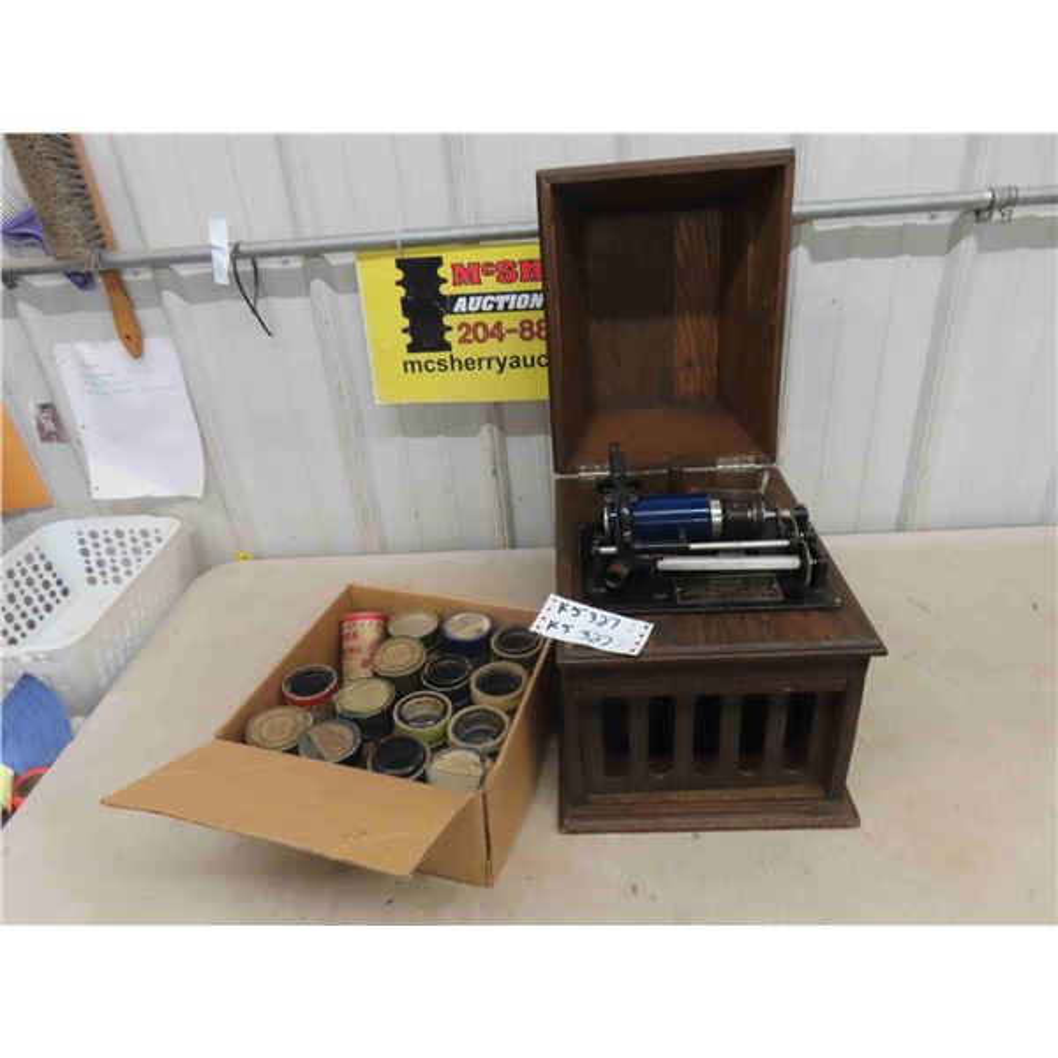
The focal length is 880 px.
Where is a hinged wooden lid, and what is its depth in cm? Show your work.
Pixel: (665, 309)
Edge pixels: (644, 468), (683, 161)
Span in the image = √((683 - 644)² + (468 - 161)²) = 309 px
Real span ≈ 33.9 cm
Depth = focal length × real span / span in the image = 880 × 33.9 / 309 = 96.5 cm
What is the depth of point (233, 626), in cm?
110.3
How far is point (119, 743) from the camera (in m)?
0.930
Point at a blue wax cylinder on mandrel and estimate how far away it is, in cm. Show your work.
Pixel: (670, 517)
Edge pixels: (603, 517), (718, 517)
Span in the image = 718 - 603 = 115 px
Real span ≈ 10.4 cm
Depth = focal length × real span / span in the image = 880 × 10.4 / 115 = 79.6 cm
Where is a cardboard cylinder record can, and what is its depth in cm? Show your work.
Pixel: (360, 642)
Edge pixels: (348, 681), (371, 610)
Span in the image = √((371 - 348)² + (681 - 610)²) = 75 px
Real span ≈ 8.0 cm
Depth = focal length × real span / span in the image = 880 × 8.0 / 75 = 93.9 cm
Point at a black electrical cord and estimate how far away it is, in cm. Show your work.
Pixel: (244, 291)
Edge pixels: (233, 245), (270, 337)
Span in the image = √((270 - 233)² + (337 - 245)²) = 99 px
Real span ≈ 11.9 cm
Depth = focal length × real span / span in the image = 880 × 11.9 / 99 = 105.8 cm
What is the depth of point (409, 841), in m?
0.664
